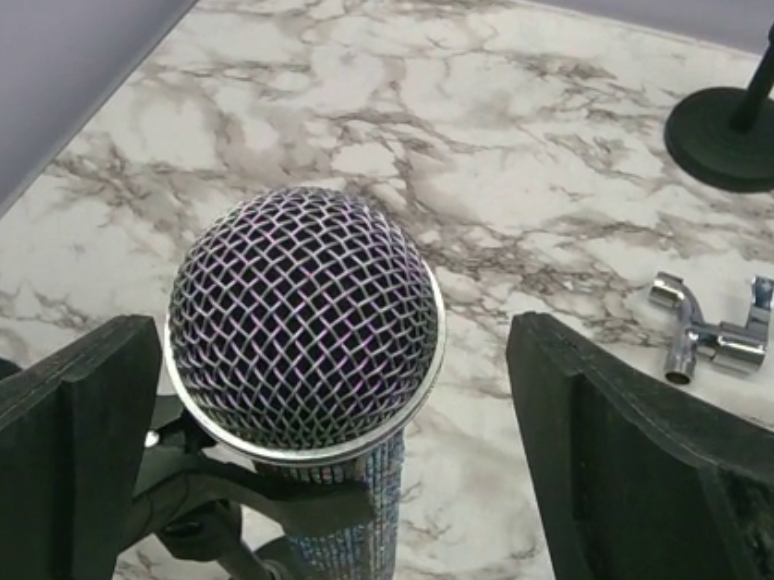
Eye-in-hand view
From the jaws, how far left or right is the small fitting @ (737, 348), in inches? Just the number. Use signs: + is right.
+10.1
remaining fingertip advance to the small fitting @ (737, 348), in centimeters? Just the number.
16.9
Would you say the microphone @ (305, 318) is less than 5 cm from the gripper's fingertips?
yes
